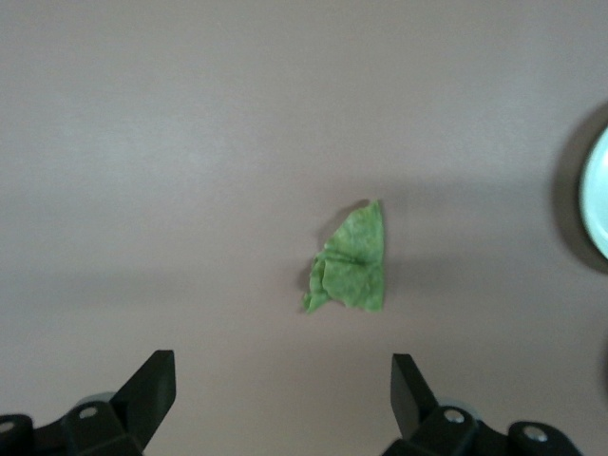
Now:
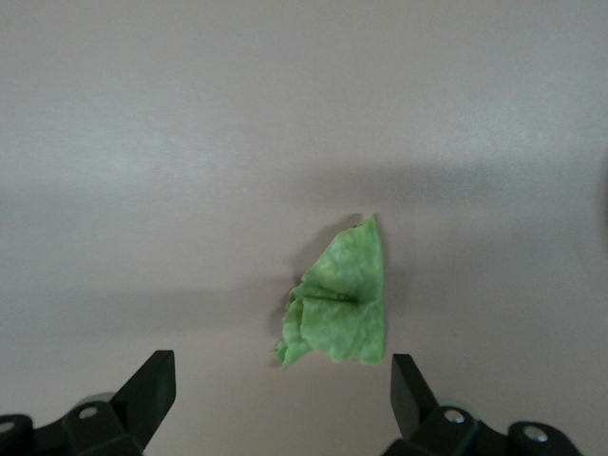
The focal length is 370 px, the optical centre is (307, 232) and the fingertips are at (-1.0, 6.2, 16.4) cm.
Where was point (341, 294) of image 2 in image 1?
[352, 257]
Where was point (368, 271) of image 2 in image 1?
[372, 240]
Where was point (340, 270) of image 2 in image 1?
[352, 238]
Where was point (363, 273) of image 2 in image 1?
[369, 241]
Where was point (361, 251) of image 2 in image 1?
[368, 225]
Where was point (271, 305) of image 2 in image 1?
[299, 266]
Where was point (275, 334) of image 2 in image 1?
[302, 288]
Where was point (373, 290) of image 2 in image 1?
[376, 254]
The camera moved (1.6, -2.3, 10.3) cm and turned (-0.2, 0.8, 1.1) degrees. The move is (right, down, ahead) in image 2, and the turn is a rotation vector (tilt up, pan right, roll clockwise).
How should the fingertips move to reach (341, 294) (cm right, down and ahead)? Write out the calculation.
Same point in image 1: (352, 257)
Lens distortion: small
Corrected for the turn = (352, 257) rotated by (0.2, -0.8, -1.1) degrees = (347, 255)
Disparity in y = 255 - 294 = -39 px
Pixels from centre = 255 - 232 = 23 px
Depth = (focal length · move down - pixels from centre · move ahead) / disparity = (370 · (-2.3) - 23 · 10.3) / (-39) = (-851 - 236.9) / (-39) = -1087.9 / (-39) = 27.9 cm
Right of the camera = (x - centre x) · depth / focal length = (341 - 307) · 27.9 / 370 = 2.6 cm
Down from the camera = (y - centre y) · depth / focal length = (294 - 232) · 27.9 / 370 = 4.7 cm
Offset = (right, down, depth) - fingertips = (2.6, 4.7, 27.9) - (-1.0, 6.2, 16.4) = (3.6, -1.5, 11.5) cm
Between the fingers? no
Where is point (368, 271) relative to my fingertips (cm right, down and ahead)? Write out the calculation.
Same point in image 1: (372, 240)
Lens distortion: small
Corrected for the turn = (372, 240) rotated by (0.2, -0.8, -1.1) degrees = (367, 237)
Disparity in y = 237 - 271 = -34 px
Pixels from centre = 237 - 232 = 5 px
Depth = (focal length · move down - pixels from centre · move ahead) / disparity = (370 · (-2.3) - 5 · 10.3) / (-34) = (-851 - 51.5) / (-34) = -902.5 / (-34) = 26.5 cm
Right of the camera = (x - centre x) · depth / focal length = (368 - 307) · 26.5 / 370 = 4.4 cm
Down from the camera = (y - centre y) · depth / focal length = (271 - 232) · 26.5 / 370 = 2.8 cm
Offset = (right, down, depth) - fingertips = (4.4, 2.8, 26.5) - (-1.0, 6.2, 16.4) = (5.4, -3.4, 10.1) cm
Between the fingers? no
